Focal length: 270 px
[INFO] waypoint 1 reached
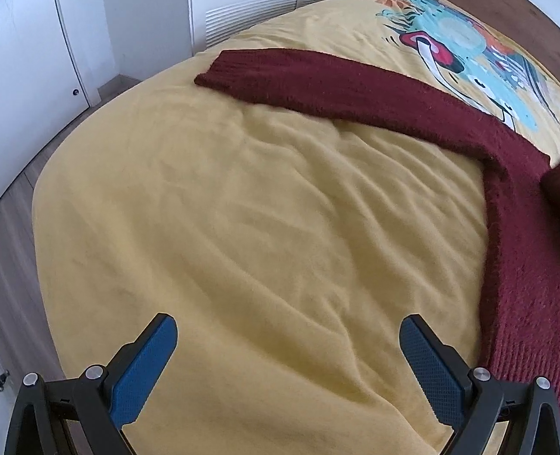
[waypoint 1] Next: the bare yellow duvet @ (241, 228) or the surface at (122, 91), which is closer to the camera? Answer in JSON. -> {"value": "bare yellow duvet @ (241, 228)"}
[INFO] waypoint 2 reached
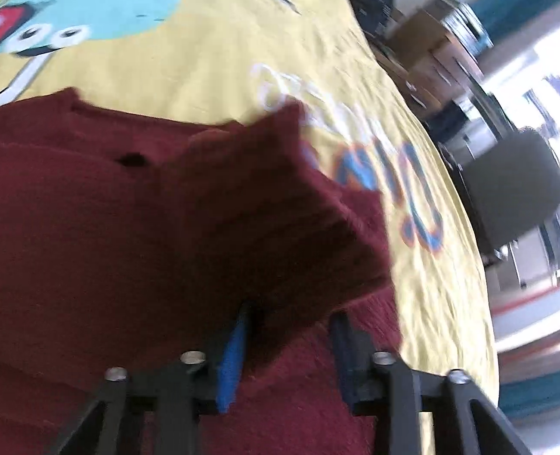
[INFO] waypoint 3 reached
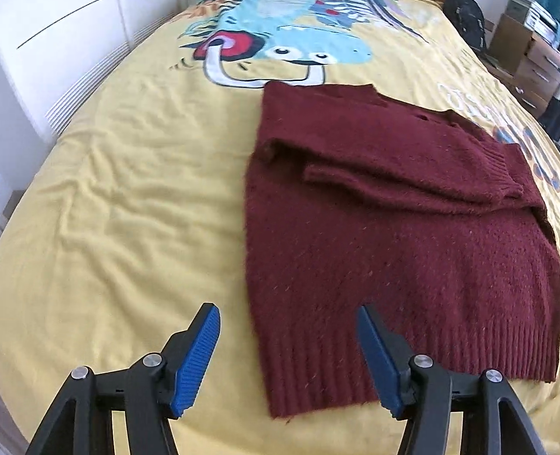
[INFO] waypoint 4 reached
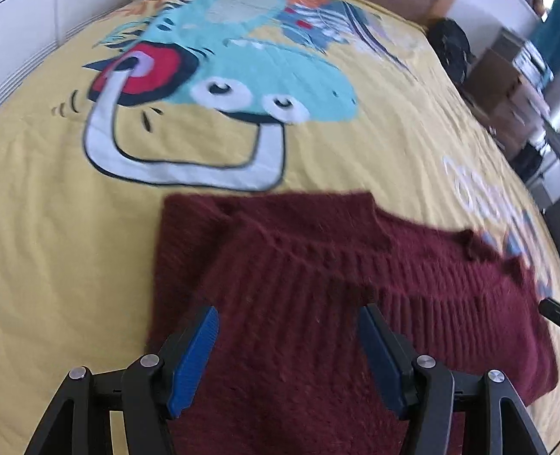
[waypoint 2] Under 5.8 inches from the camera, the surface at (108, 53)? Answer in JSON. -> {"value": false}
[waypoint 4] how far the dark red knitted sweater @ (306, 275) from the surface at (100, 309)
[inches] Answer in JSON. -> {"value_in": 6.0}
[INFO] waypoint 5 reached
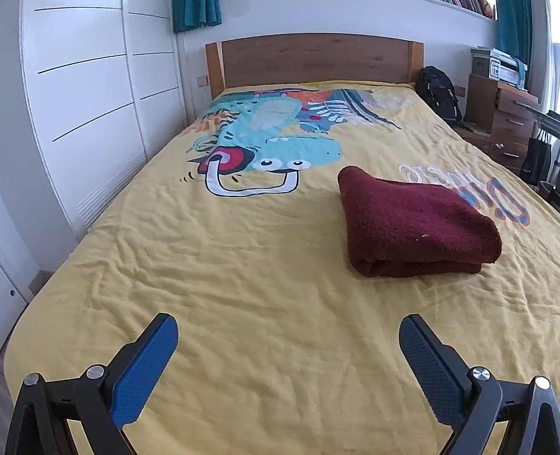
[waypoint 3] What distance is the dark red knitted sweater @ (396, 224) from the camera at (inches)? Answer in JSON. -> {"value_in": 10.8}
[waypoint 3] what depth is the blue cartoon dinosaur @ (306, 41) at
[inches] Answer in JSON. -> {"value_in": 21.9}
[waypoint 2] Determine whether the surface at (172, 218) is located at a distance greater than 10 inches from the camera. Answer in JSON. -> {"value": false}
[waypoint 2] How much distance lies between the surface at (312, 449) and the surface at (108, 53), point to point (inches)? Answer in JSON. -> {"value_in": 18.1}
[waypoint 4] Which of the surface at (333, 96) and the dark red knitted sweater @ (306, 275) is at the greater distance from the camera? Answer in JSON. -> {"value": "surface at (333, 96)"}
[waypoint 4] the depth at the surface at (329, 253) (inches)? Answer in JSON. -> {"value_in": 7.6}
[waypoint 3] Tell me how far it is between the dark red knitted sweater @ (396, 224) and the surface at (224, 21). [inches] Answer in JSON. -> {"value_in": 31.7}
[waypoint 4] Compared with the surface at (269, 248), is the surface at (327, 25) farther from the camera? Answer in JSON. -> {"value": true}
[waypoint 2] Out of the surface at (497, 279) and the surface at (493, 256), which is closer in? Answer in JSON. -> {"value": "surface at (493, 256)"}
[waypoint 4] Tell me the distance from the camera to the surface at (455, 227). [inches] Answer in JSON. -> {"value_in": 11.5}
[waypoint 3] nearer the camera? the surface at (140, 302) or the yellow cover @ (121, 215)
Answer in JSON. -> {"value": "surface at (140, 302)"}
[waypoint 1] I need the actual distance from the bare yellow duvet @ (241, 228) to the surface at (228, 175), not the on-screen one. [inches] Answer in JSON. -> {"value_in": 2.2}
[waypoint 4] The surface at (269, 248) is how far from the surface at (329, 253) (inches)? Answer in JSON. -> {"value_in": 1.9}
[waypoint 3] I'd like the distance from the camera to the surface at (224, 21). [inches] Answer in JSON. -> {"value_in": 24.9}
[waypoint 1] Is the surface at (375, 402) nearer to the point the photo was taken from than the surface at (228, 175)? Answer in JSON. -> {"value": true}
